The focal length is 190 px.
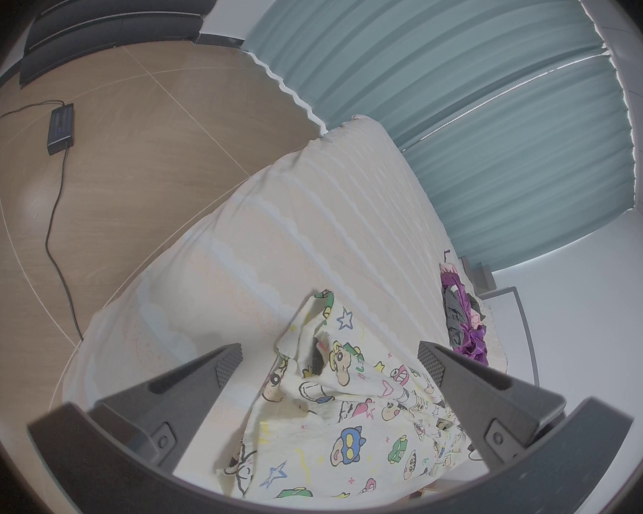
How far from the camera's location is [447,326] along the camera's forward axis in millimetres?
514

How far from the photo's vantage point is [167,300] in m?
0.113

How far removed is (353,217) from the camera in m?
0.314

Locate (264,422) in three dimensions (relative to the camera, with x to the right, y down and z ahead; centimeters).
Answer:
(-4.4, 12.3, 11.0)

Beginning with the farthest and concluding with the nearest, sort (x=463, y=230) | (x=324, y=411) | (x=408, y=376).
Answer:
1. (x=463, y=230)
2. (x=408, y=376)
3. (x=324, y=411)

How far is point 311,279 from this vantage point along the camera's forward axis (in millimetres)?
203

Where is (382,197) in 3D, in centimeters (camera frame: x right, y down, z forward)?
(15.5, -15.2, 45.3)

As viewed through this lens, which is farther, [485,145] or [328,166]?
[485,145]

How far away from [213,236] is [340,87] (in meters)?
1.610

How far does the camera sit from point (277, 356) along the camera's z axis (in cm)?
14.5

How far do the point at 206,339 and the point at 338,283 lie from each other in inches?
6.15

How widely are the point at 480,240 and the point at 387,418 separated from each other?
6.795 feet

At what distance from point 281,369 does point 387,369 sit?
0.483 feet

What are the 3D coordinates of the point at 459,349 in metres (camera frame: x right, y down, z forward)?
(0.467, 0.317, 0.507)

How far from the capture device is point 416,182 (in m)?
1.010

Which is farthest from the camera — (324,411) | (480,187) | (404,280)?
(480,187)

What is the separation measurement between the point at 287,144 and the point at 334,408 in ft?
3.924

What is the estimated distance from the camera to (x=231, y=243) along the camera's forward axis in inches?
6.38

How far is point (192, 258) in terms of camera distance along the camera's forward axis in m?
0.139

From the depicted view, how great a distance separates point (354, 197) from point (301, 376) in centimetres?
30.2

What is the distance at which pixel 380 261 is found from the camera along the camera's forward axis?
1.068ft

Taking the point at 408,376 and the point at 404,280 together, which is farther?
the point at 404,280

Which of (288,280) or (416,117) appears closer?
(288,280)
